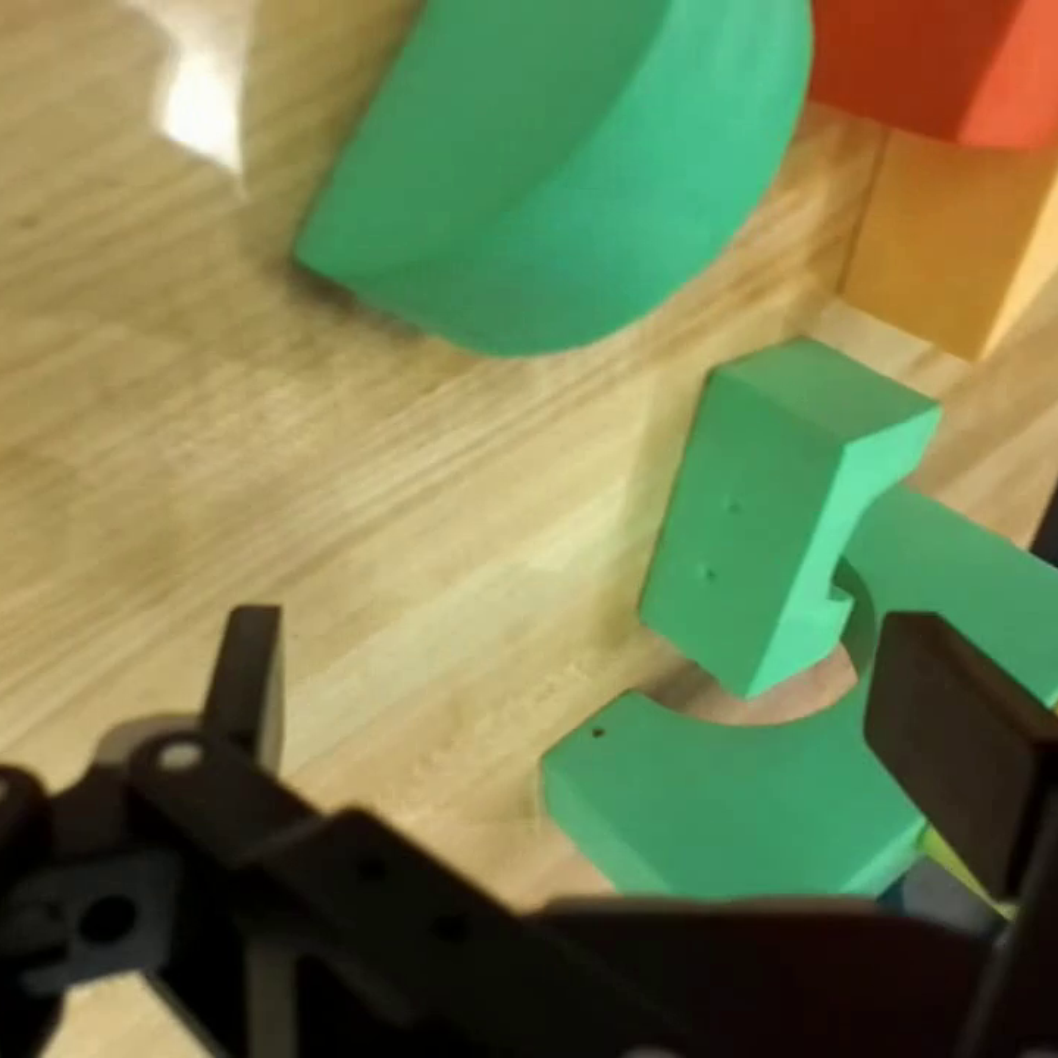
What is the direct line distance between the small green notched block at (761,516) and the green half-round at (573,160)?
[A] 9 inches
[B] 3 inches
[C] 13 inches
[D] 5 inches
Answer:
[D] 5 inches
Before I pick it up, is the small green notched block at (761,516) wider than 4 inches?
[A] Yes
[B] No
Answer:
[B] No
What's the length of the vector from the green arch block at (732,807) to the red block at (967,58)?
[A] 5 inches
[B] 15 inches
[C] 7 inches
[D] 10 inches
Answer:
[C] 7 inches
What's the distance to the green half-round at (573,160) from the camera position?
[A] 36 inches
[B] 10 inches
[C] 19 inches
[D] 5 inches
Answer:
[D] 5 inches
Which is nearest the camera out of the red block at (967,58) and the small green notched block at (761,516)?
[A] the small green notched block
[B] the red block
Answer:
[B] the red block
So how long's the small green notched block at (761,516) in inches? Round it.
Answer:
3 inches
